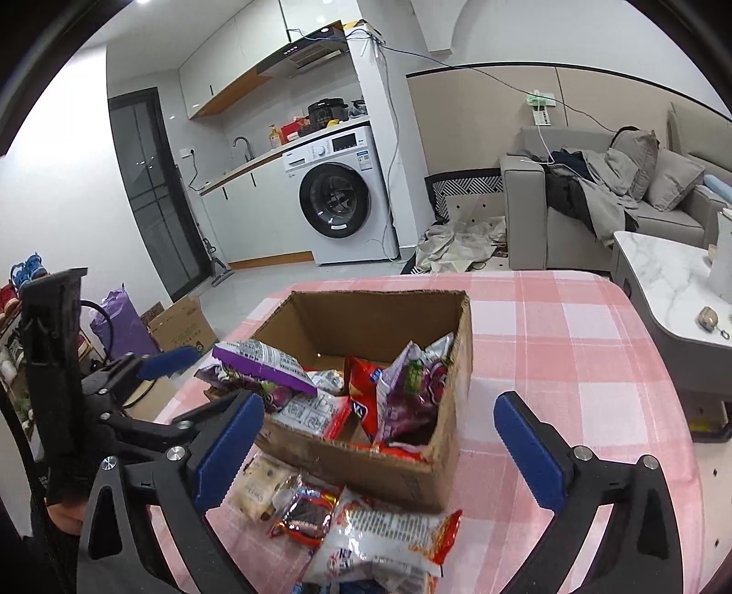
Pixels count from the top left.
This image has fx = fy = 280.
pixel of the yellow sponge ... yellow sponge not visible
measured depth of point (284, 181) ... 195cm
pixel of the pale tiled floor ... (256, 293)
